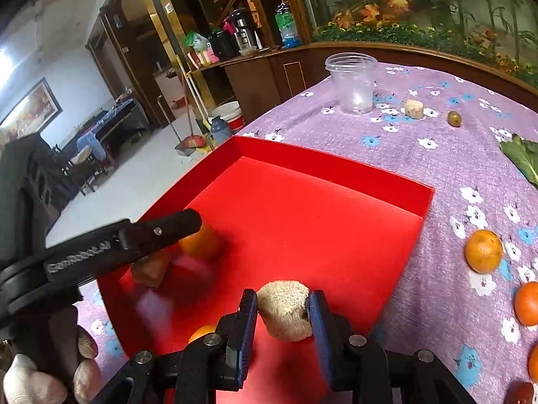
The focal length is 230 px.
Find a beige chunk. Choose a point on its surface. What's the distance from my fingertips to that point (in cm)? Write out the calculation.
Where the fingertips would meet: pixel (282, 299), depth ~ 12.9 cm
Beige chunk: pixel (280, 299), depth ~ 12.3 cm
Ahead = object depth - fingertip depth = 12.3 - 12.9 = -0.6 cm
Right of the fingertips ~ -0.1 cm
Down from the fingertips ~ -0.2 cm
Total distance = sqrt(ahead**2 + right**2 + down**2) = sqrt((-0.6)**2 + (-0.1)**2 + (-0.2)**2) = 0.6 cm
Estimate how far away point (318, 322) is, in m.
0.092
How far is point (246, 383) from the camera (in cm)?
12.8
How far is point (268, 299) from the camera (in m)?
0.125
